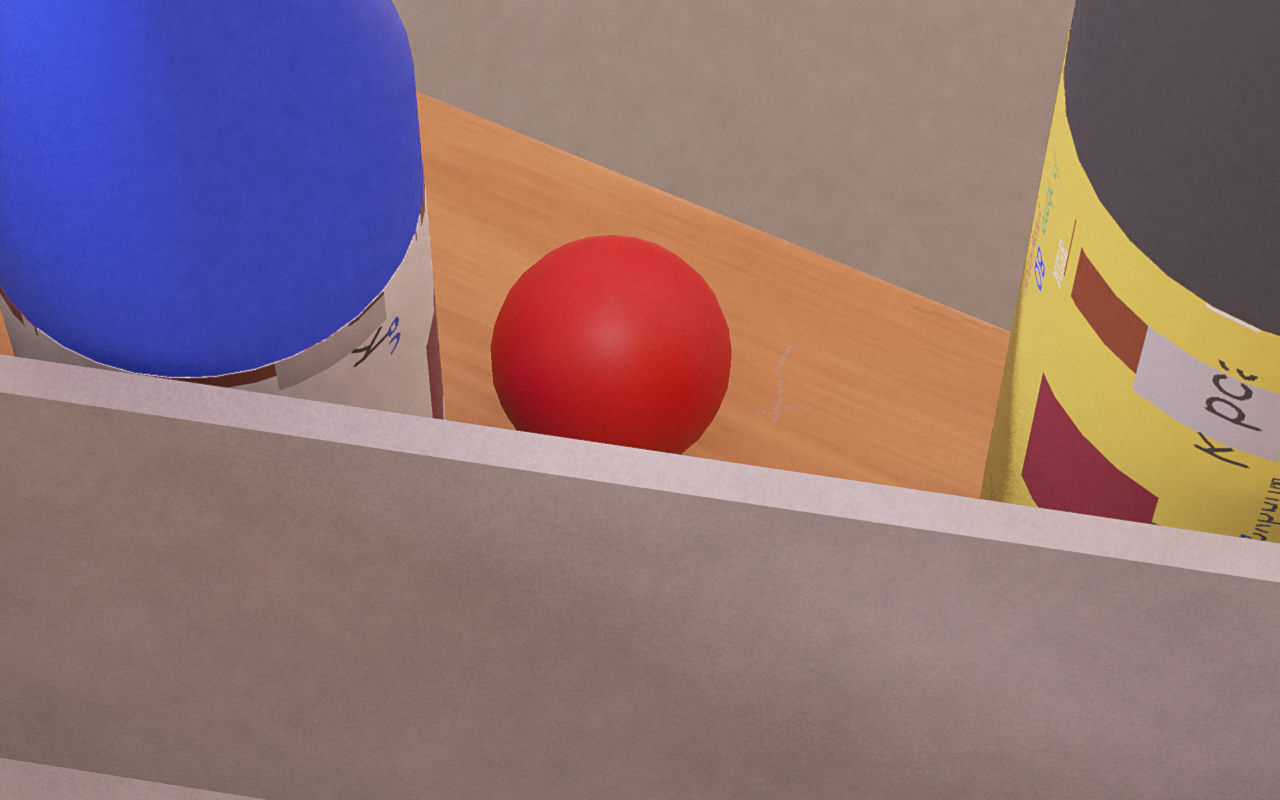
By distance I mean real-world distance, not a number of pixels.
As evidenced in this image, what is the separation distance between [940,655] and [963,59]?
1.795 ft

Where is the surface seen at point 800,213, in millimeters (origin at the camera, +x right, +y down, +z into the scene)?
(53, -61, 1066)

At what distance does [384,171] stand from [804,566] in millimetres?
74

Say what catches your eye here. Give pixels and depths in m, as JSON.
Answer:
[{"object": "ball", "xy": [612, 347], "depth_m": 0.517}]

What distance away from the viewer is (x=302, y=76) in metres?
0.39

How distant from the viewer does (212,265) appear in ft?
1.32

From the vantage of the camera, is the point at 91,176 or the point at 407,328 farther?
the point at 407,328

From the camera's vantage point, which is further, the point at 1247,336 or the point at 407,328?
the point at 407,328

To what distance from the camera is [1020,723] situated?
17.59 inches

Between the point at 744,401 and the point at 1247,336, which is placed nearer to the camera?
the point at 1247,336

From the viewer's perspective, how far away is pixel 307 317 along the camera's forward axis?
0.42m

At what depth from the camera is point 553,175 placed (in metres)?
0.58

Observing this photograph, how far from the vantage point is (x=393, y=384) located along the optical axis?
45.0 cm

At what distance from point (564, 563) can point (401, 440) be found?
3.1 cm

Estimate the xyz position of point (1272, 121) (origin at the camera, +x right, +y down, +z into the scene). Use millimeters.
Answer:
(69, -30, 356)

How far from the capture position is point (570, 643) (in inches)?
17.67

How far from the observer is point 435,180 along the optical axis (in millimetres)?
579

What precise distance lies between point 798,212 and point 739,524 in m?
0.66
